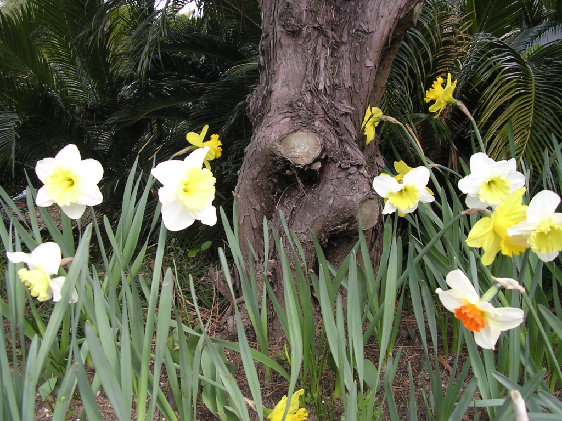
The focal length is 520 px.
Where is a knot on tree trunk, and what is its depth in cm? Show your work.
Pixel: (301, 147)
Edges: (281, 147), (322, 147)
Size in pixels = 322 − 281 = 41 px
Real size ≈ 7.4 cm
Distance = focal length × real size ÷ size in pixels = 520 × 7.4 ÷ 41 = 93.9 cm
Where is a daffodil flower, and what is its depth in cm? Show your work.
Pixel: (477, 309)
Edges: (445, 281), (508, 329)
Size in pixels = √((508 − 445)² + (329 − 281)²) = 79 px
Real size ≈ 8.4 cm
Distance = focal length × real size ÷ size in pixels = 520 × 8.4 ÷ 79 = 55.3 cm
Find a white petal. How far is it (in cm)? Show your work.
Pixel: (169, 171)
Edges: (153, 175), (185, 168)
Size in pixels = √((185 − 153)² + (175 − 168)²) = 33 px
Real size ≈ 3.8 cm
Distance = focal length × real size ÷ size in pixels = 520 × 3.8 ÷ 33 = 59.9 cm
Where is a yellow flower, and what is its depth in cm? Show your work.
Pixel: (186, 191)
Edges: (185, 159), (187, 226)
Size in pixels = √((187 − 185)² + (226 − 159)²) = 67 px
Real size ≈ 7.9 cm
Distance = focal length × real size ÷ size in pixels = 520 × 7.9 ÷ 67 = 61.3 cm
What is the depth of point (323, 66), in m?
1.008
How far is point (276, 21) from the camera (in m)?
1.017
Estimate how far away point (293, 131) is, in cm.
94.5
